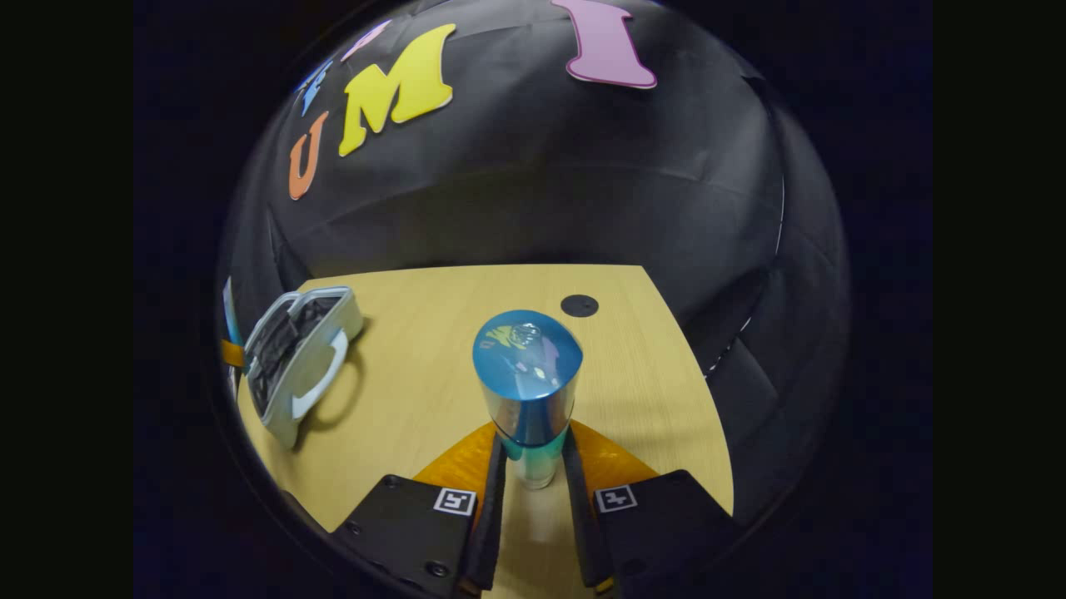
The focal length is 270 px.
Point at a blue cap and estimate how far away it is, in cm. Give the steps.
Position in the image: (527, 352)
Endpoints: (475, 366), (573, 387)
Apparent size = √((573 − 475)² + (387 − 366)²) = 100 px
Real size ≈ 3.0 cm
Depth = focal length × real size / apparent size = 270 × 3.0 / 100 = 8.1 cm
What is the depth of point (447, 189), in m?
0.490
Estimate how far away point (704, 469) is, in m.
0.188
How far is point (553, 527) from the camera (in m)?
0.164
